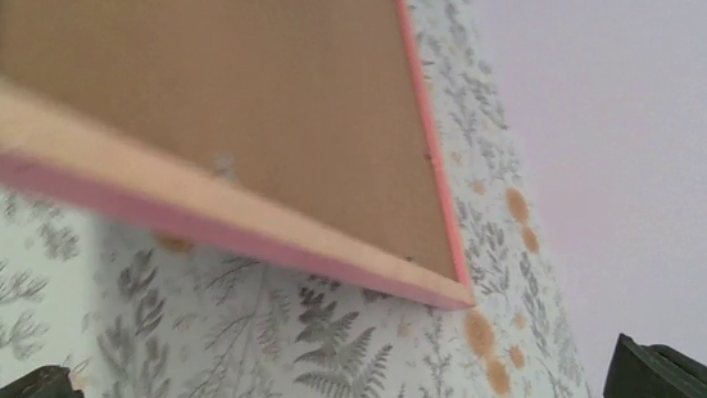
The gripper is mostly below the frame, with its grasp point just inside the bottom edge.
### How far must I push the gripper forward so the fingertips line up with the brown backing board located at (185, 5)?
148 mm

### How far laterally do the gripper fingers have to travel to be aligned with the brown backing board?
Left by 63 mm

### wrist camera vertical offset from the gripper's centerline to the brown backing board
Up by 49 mm

